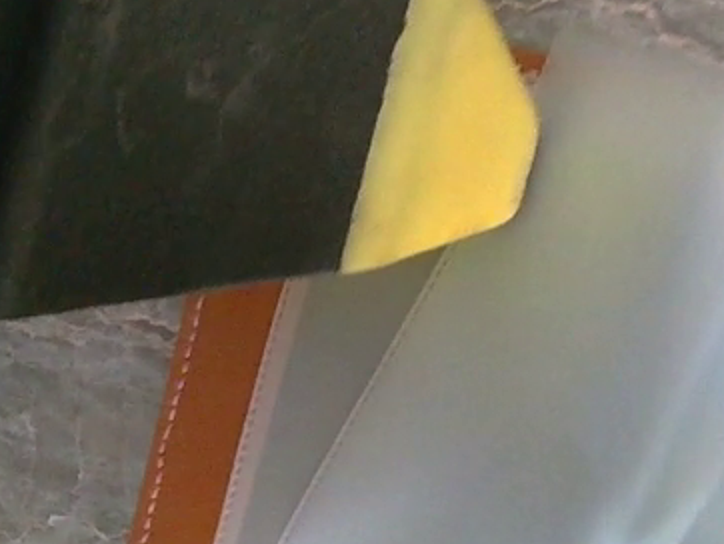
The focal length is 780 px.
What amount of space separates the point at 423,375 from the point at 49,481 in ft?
0.29

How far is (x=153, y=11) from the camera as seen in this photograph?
0.07 m

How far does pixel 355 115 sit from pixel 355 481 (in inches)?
2.72

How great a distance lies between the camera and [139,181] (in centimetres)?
7.4

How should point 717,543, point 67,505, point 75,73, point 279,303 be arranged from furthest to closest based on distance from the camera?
point 67,505
point 279,303
point 717,543
point 75,73

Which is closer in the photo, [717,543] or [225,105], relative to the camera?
[225,105]

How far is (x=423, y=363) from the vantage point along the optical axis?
0.12 m

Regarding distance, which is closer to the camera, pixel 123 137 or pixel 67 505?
pixel 123 137

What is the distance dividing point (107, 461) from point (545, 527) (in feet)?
0.29

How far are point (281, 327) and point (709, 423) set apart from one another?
0.07m

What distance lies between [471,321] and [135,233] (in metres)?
0.06

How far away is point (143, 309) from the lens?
15.2cm

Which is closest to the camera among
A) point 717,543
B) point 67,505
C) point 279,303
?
point 717,543

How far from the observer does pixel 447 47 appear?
0.271ft

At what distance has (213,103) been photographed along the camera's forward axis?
75mm

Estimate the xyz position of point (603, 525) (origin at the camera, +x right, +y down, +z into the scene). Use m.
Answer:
(0.035, 0.037, 0.109)

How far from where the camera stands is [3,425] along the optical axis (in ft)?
0.55

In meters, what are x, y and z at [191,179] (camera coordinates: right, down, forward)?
(-0.016, -0.009, 0.075)

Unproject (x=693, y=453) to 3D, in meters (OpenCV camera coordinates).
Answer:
(0.047, 0.025, 0.105)

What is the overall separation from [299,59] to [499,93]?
0.03m

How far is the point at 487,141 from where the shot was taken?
9.5 centimetres

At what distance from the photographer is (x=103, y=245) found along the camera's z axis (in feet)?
0.24
